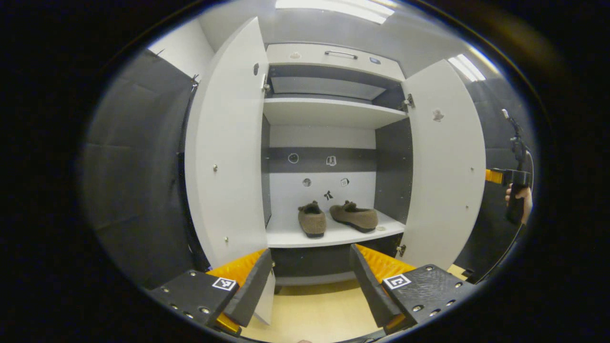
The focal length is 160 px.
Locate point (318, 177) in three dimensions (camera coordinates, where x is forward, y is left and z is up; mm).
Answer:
(639, -54, -18)

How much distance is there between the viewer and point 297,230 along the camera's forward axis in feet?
1.546

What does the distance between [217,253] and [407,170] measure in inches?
21.75

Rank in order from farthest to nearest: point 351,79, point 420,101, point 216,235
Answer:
1. point 351,79
2. point 420,101
3. point 216,235

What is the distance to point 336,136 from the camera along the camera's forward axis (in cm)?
62.8

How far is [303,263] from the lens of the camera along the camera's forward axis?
19.17 inches

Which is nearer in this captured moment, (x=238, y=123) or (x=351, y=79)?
(x=238, y=123)

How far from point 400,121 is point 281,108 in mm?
411

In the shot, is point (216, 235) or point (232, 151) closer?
point (216, 235)

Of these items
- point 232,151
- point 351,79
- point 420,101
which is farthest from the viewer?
point 351,79

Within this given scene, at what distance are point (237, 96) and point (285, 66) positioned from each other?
0.920ft

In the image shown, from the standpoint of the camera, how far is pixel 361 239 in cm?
40.8

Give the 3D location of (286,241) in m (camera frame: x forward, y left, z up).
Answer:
(0.396, 0.057, -0.223)

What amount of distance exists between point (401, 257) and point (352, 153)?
0.526m

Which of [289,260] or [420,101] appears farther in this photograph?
[289,260]

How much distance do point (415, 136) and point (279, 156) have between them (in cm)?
50.7

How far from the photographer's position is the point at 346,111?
41.5 centimetres

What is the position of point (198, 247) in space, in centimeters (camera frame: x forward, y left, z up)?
(78.7, 80.3, -62.8)

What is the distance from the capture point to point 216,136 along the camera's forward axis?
0.485 ft

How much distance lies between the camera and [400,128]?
451 millimetres

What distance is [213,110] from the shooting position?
5.11 inches

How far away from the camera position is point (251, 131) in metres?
0.285

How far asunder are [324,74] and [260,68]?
23.3 cm
